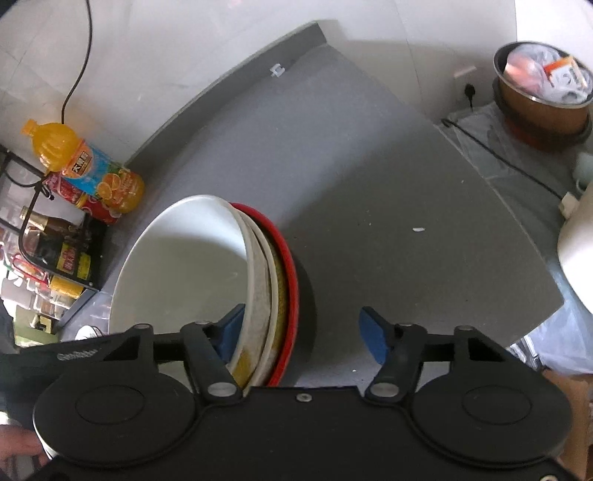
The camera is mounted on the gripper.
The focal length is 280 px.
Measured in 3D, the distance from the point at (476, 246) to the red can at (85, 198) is 62cm.
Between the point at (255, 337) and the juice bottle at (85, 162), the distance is 47cm.
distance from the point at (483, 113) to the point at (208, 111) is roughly 57cm
